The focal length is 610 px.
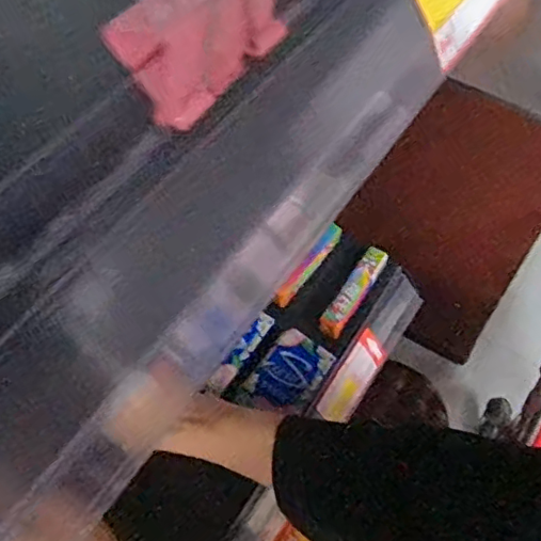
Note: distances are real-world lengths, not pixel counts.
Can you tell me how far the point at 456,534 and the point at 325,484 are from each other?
0.283ft

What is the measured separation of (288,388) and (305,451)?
0.090 meters

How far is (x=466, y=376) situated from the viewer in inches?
59.52

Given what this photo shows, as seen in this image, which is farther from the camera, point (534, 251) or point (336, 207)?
point (534, 251)

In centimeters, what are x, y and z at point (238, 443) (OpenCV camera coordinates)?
(-2.1, 11.3, 39.2)

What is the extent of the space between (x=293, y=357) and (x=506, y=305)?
1118 millimetres

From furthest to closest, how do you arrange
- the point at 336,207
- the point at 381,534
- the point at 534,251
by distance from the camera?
1. the point at 534,251
2. the point at 381,534
3. the point at 336,207

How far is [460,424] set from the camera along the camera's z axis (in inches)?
58.57

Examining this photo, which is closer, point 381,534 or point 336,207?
point 336,207

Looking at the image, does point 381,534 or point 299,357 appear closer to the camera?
point 381,534

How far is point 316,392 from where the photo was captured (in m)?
0.487

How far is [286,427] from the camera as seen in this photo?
1.313ft

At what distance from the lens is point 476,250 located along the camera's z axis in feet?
4.625

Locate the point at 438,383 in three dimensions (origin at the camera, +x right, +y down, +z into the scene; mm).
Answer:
(430, 291, 1528)

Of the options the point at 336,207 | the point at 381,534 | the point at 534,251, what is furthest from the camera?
the point at 534,251

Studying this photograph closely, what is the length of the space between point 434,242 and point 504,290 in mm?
204

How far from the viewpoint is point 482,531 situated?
1.113ft

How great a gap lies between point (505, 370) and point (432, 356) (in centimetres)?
18.5

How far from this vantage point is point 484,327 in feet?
4.874

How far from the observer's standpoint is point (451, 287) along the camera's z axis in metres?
1.488

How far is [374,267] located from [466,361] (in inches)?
42.14

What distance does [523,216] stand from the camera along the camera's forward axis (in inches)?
50.01

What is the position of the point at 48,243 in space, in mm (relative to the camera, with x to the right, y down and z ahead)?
(-70, -8, 201)
